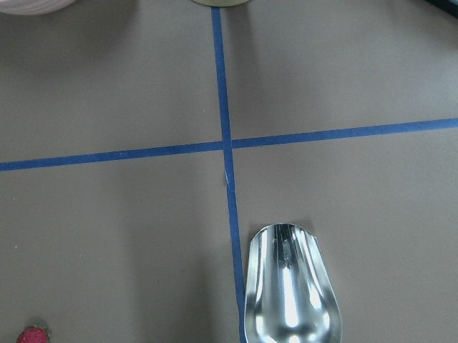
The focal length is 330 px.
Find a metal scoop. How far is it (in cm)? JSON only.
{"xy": [289, 294], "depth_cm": 34.7}
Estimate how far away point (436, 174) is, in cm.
36.2
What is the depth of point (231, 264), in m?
0.37
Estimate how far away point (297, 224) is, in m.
0.37
